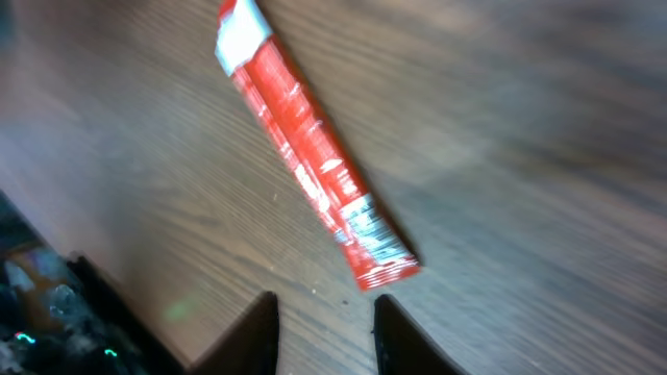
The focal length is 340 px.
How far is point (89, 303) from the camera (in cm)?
37.8
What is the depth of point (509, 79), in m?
0.112
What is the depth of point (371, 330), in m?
0.181
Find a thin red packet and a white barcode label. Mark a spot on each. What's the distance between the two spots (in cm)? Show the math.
Thin red packet: at (263, 71), depth ≈ 16.0 cm
White barcode label: at (376, 235), depth ≈ 15.1 cm
Gap across the image ≈ 9.3 cm
Depth gap = 16.0 - 15.1 = 0.9 cm
Distance = √(gap across the image² + depth gap²) = √(9.3² + 0.9²) = 9.3 cm
